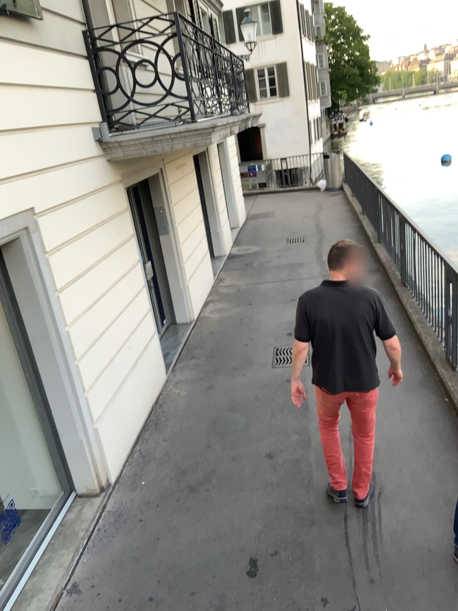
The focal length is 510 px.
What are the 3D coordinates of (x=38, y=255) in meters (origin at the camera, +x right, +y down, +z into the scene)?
(-1.27, -0.32, 3.39)

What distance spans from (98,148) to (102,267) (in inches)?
41.9

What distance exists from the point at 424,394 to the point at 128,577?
3.03 meters

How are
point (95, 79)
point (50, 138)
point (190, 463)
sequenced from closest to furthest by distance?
point (50, 138)
point (190, 463)
point (95, 79)

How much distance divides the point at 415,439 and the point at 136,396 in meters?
2.50

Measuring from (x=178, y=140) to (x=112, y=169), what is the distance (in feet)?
2.19

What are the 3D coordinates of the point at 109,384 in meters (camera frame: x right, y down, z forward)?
(-1.02, 0.68, 4.33)

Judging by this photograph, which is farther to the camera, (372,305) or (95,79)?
(95,79)

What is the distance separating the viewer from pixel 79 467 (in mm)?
3943

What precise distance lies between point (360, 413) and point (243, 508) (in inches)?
44.8

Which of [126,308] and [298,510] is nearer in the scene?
[298,510]

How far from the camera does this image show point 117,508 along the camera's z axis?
151 inches

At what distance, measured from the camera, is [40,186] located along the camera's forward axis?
11.4 feet

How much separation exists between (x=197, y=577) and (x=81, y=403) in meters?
1.46

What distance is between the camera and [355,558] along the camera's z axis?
123 inches

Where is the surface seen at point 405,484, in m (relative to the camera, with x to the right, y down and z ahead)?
(1.25, 1.29, 3.65)

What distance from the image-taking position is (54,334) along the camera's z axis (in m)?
3.59

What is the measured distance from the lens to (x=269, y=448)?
4.27 metres

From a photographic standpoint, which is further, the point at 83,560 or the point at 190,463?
the point at 190,463

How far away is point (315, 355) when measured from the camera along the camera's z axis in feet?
10.5

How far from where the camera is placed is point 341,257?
3021mm

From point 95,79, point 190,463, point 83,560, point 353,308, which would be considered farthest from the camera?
point 95,79

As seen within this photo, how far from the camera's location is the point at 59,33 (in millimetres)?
4012
